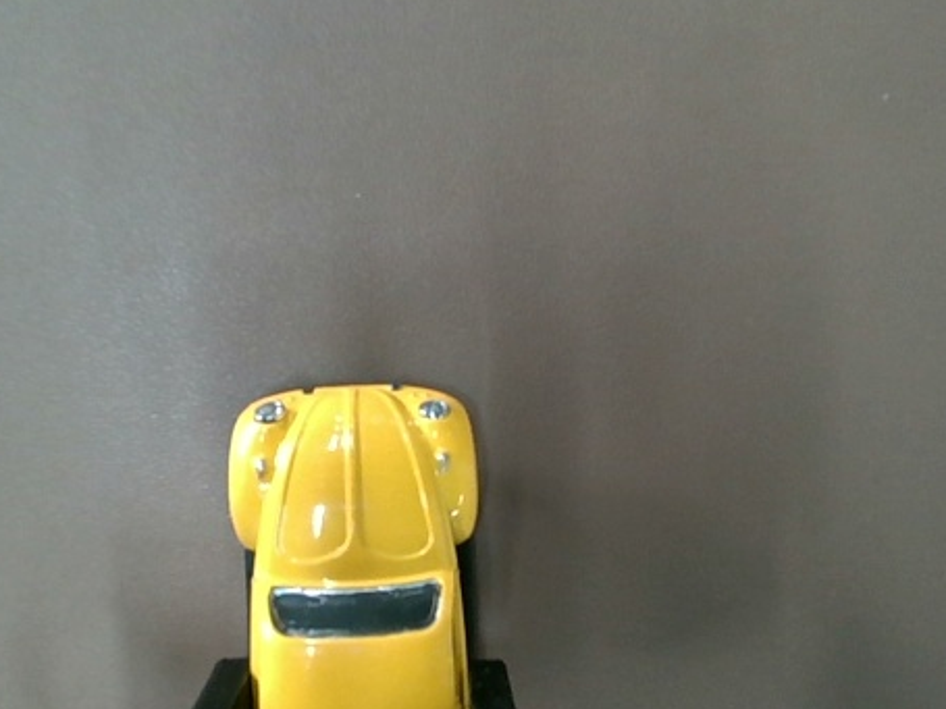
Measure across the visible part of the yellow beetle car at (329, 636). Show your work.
Actual span ≈ 3.7 cm
Edges: (250, 636), (464, 636)
Apparent span = 464 - 250 = 214 px
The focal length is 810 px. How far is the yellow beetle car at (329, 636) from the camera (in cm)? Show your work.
Depth = focal length · actual span / apparent span = 810 · 3.7 / 214 = 14.0 cm
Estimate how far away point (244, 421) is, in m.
0.151
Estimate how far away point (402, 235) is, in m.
0.168
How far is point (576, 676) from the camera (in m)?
0.174
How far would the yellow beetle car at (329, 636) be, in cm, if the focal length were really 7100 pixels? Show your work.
Depth = focal length · actual span / apparent span = 7100 · 3.7 / 214 = 122.8 cm
